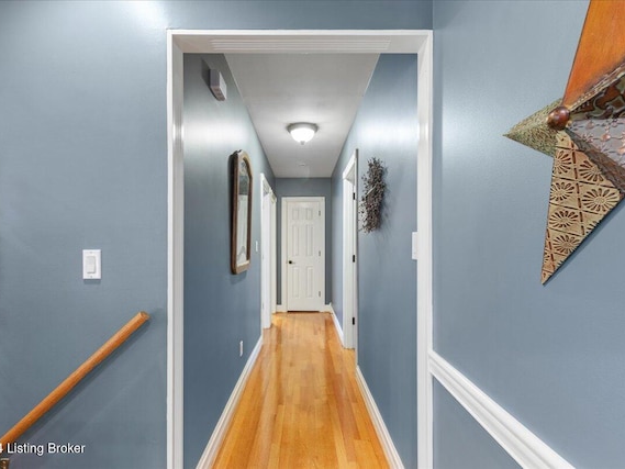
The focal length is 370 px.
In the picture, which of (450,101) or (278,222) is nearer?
(450,101)

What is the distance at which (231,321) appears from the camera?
272cm

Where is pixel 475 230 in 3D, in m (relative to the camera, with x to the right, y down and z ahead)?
(0.47, -0.01, 1.08)

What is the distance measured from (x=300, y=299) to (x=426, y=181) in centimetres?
517

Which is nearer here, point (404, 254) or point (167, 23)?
point (167, 23)

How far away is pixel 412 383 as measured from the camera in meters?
1.70

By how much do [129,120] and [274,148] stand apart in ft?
10.7

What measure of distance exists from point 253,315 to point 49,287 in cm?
244

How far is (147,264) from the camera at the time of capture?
1.47m

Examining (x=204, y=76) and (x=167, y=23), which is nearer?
(x=167, y=23)

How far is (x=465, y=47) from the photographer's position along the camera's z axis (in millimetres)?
1168

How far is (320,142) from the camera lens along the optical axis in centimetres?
443

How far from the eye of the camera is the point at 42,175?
4.81ft

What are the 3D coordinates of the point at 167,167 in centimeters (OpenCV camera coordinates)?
(-57, -26, 146)

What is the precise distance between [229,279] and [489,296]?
1.95 meters

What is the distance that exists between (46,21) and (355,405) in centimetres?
286

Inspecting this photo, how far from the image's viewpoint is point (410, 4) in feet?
4.79

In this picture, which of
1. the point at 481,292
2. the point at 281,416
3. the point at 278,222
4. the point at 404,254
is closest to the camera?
the point at 481,292

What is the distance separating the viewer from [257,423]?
256 centimetres

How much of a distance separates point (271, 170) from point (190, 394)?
14.5ft

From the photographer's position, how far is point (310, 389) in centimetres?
313

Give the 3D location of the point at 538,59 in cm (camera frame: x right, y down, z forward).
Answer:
(48, -37, 79)

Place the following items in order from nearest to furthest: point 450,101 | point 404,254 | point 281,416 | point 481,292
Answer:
point 481,292 < point 450,101 < point 404,254 < point 281,416
